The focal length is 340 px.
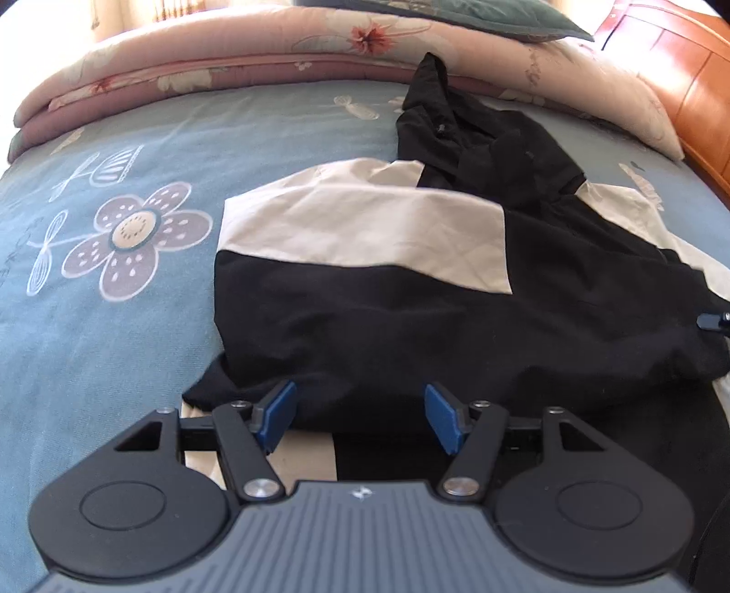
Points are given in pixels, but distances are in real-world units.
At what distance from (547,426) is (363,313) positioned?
5.12 inches

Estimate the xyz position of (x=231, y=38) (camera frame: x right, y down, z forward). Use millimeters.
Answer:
(-254, -527, 472)

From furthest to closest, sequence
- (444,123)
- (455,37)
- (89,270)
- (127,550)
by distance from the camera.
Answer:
(455,37) > (444,123) > (89,270) > (127,550)

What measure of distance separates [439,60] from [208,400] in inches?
21.75

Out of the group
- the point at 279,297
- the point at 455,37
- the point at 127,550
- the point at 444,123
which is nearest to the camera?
the point at 127,550

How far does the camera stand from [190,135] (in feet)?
1.330

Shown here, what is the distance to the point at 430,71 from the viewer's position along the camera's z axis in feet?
1.356

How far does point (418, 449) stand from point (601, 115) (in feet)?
2.793

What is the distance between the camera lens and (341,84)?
1.802 feet

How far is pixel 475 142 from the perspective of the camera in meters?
0.349

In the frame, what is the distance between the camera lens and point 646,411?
18.3 cm

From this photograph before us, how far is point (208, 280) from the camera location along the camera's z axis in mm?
247

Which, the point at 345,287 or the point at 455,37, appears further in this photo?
the point at 455,37

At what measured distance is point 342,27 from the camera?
18.43 inches

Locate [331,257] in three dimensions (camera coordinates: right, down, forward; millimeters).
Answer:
(-21, -36, 237)

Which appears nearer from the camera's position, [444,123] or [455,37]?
[444,123]

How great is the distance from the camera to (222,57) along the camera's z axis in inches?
19.99

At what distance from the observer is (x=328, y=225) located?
251 millimetres

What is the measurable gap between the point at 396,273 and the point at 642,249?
0.999ft

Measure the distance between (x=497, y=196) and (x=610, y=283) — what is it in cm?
13.6

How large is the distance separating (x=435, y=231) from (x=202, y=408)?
19.8 cm

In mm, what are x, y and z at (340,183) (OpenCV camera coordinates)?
(-18, -104, 270)

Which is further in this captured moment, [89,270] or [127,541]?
[89,270]
